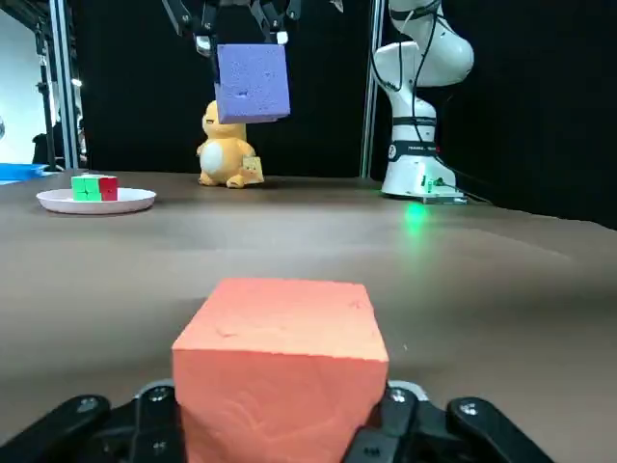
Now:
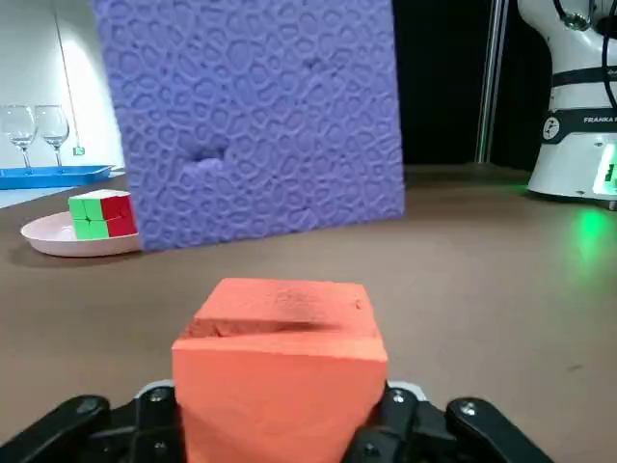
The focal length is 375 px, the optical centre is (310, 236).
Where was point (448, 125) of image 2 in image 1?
[339, 148]
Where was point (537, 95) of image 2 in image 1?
hidden
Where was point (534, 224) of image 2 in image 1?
[374, 207]
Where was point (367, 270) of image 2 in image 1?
[271, 220]
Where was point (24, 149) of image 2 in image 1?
out of view
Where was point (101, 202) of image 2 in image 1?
[99, 180]
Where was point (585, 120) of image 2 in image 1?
[409, 147]
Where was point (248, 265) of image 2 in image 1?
[201, 218]
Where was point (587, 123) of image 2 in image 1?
[410, 150]
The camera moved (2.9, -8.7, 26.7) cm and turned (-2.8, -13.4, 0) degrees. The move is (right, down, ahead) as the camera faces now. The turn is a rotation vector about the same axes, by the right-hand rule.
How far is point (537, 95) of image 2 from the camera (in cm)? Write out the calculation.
In image 1: hidden, so can't triangulate
Depth ~ 103.6 cm
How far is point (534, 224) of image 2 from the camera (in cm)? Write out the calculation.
In image 1: (374, 207)
Lens distortion: small
Corrected for the turn = (374, 207) rotated by (2.8, 13.4, 0) degrees = (470, 186)
Parallax in x = 470 - 534 = -64 px
Pixels from centre = 470 - 310 = 160 px
Depth = (focal length * move right - pixels from centre * move ahead) / parallax = (375 * 2.9 - 160 * 26.7) / (-64) = (1087.5 - 4272) / (-64) = -3184.5 / (-64) = 49.8 cm
